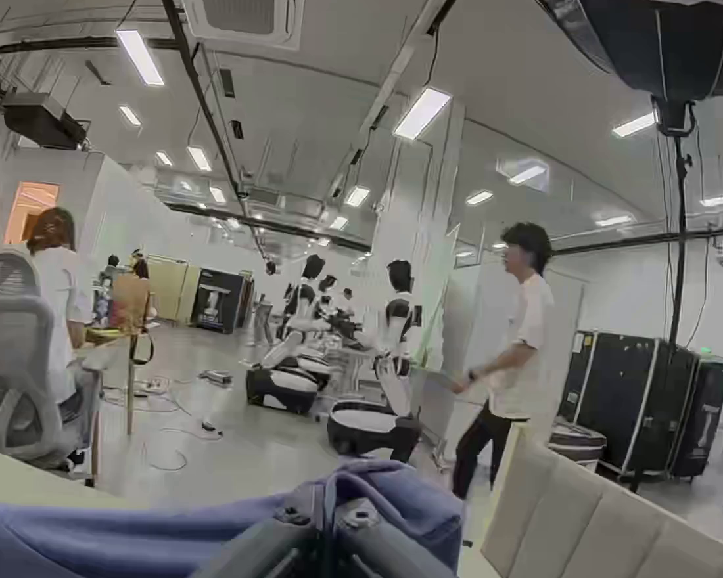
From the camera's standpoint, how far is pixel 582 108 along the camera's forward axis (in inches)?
185.02

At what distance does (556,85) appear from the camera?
14.497 ft

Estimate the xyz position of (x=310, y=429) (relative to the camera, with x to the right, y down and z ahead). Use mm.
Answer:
(-428, 1198, 3008)

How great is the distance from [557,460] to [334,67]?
6089 mm

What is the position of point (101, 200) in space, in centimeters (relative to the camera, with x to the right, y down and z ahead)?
(-447.4, -167.8, 539.5)

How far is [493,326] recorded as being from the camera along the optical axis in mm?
2827

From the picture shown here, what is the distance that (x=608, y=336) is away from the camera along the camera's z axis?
3.514 m

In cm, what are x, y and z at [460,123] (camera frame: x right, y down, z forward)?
(168.0, -281.6, 584.9)

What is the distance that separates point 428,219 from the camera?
5.845 meters

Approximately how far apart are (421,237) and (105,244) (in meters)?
5.478

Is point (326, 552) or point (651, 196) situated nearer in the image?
point (326, 552)

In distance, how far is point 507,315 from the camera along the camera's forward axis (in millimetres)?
2835

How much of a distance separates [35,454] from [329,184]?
759.8cm

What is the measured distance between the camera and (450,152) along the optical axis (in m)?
5.877

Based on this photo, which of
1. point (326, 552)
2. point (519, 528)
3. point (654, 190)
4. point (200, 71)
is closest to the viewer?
point (326, 552)

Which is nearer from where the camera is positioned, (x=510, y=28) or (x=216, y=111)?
(x=510, y=28)

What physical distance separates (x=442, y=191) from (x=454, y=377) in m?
3.764

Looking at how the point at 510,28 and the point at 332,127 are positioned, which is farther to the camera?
the point at 332,127

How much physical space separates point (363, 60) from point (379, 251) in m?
2.981

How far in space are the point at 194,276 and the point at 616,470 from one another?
277.11 inches

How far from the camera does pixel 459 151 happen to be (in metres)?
5.936

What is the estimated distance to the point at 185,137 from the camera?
645.4 centimetres

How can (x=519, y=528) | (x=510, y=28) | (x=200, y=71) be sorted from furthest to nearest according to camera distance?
(x=200, y=71) > (x=510, y=28) > (x=519, y=528)
